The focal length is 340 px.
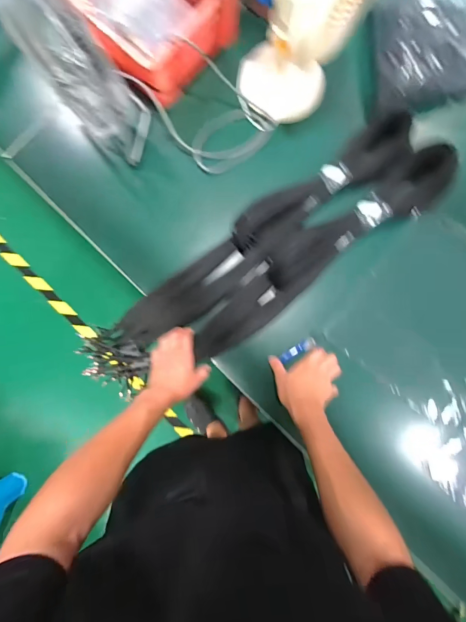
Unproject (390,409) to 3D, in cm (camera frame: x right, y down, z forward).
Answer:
(38.6, 24.1, 83.5)

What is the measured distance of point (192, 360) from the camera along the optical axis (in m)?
0.645

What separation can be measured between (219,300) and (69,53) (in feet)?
1.738

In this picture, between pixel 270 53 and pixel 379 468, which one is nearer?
pixel 270 53

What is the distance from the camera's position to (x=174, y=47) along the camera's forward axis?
64.8 cm

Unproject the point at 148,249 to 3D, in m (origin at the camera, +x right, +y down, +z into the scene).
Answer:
(-0.213, -0.155, 0.866)

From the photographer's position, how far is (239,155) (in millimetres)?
754

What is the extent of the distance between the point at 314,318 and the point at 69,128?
0.676m

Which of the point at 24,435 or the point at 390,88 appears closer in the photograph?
the point at 390,88

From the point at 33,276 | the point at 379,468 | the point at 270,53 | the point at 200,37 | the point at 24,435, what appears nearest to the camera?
the point at 200,37

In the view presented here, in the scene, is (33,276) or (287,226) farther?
(33,276)

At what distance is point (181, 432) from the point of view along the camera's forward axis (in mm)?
1421

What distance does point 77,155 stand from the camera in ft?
2.580

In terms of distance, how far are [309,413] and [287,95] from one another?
2.184ft

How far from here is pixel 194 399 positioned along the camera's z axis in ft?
4.601

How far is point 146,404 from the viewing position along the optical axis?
0.529m

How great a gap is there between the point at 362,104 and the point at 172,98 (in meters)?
0.420

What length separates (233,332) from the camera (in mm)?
726

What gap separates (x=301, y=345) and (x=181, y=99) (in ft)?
1.970

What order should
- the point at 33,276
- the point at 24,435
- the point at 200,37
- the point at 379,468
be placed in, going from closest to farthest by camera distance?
the point at 200,37
the point at 379,468
the point at 33,276
the point at 24,435

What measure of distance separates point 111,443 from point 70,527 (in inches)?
4.12

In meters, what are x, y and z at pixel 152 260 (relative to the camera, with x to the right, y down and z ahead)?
(-0.207, -0.129, 0.876)

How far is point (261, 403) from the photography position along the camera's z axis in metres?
0.722
